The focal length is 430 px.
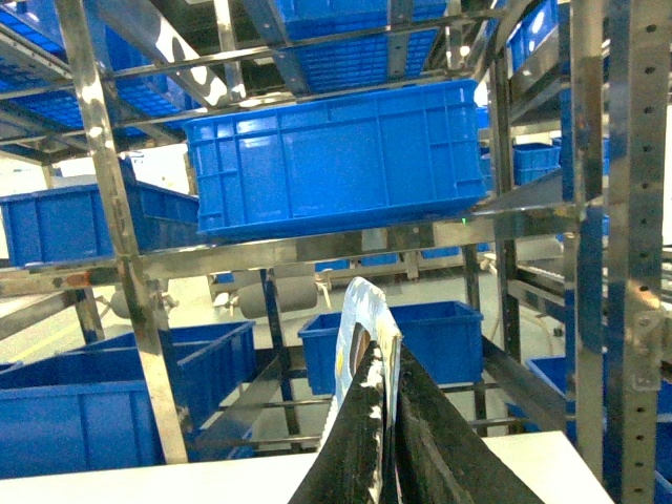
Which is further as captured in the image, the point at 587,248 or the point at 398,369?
the point at 587,248

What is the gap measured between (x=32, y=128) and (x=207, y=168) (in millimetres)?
765

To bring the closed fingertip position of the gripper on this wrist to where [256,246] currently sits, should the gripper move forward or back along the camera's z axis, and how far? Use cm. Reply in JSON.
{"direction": "forward", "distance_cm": 47.4}

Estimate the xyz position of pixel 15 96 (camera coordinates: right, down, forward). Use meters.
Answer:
(-0.667, -0.327, 0.839)

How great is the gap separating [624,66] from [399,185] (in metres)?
0.330

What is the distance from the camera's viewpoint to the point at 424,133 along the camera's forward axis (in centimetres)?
56.7

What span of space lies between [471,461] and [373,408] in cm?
1.8

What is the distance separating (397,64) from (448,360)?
708 mm

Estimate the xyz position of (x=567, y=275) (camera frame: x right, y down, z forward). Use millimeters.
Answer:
(322, 24, 623)

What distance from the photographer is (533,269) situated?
1179 mm

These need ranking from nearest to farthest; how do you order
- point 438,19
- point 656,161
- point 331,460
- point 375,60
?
point 331,460 < point 656,161 < point 438,19 < point 375,60

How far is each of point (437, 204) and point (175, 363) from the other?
457 millimetres

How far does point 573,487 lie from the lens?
53.2 centimetres

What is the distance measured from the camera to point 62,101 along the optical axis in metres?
0.956

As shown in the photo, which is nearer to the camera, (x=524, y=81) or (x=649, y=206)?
(x=649, y=206)

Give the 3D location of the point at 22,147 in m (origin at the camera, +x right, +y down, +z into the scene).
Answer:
(-0.943, -0.324, 1.211)

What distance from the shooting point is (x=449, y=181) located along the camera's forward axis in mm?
569

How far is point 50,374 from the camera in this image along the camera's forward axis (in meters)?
1.070

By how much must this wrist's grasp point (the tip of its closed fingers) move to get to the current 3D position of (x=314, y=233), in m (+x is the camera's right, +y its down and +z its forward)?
(-0.057, -0.060, 0.506)

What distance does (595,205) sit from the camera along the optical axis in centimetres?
56.0

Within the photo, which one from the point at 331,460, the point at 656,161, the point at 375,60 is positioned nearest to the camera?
the point at 331,460

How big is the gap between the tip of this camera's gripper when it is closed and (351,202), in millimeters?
483

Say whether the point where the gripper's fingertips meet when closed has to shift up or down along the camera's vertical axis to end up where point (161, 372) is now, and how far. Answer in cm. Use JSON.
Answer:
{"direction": "down", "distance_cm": 14.5}

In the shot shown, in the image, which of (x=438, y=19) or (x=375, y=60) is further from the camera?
(x=375, y=60)

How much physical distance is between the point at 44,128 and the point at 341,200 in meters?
0.924

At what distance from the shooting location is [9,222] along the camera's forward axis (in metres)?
0.919

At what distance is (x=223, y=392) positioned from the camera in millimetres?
1074
